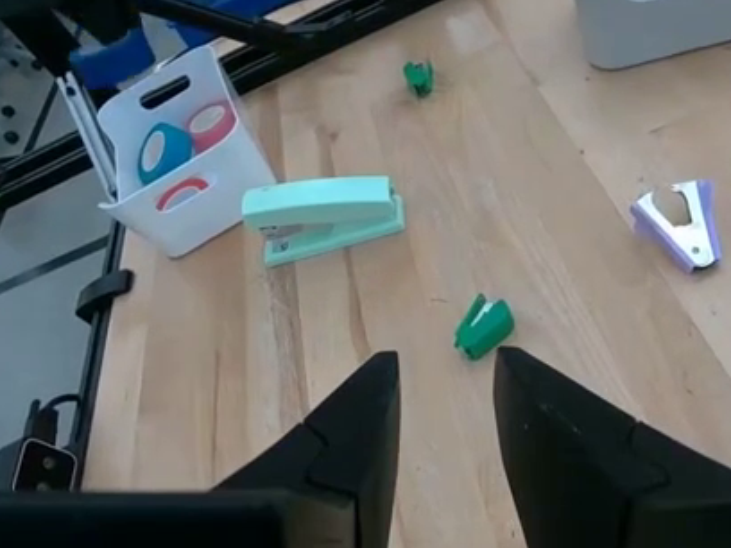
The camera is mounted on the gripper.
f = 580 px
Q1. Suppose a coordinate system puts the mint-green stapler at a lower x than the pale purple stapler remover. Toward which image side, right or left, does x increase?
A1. Right

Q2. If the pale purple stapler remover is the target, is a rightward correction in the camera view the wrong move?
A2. No

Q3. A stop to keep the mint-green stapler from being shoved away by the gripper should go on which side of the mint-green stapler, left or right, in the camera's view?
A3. Left

